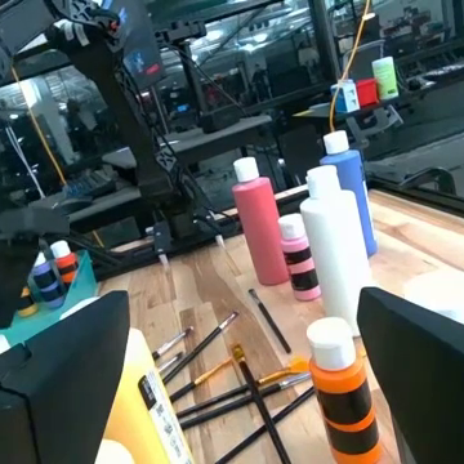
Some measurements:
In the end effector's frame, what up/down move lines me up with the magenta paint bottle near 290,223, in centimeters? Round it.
down by 10 centimeters
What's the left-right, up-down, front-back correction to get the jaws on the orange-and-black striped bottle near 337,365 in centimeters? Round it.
right by 6 centimeters / down by 11 centimeters / forward by 11 centimeters
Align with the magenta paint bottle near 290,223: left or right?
right
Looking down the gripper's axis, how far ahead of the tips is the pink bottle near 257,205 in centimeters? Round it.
~40 centimeters
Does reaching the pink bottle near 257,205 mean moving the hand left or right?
right
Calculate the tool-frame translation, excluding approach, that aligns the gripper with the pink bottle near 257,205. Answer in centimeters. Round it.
right by 4 centimeters / down by 9 centimeters
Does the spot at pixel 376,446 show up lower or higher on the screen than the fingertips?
lower
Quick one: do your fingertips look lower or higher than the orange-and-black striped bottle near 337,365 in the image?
higher
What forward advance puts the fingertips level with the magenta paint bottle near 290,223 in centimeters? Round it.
~34 centimeters
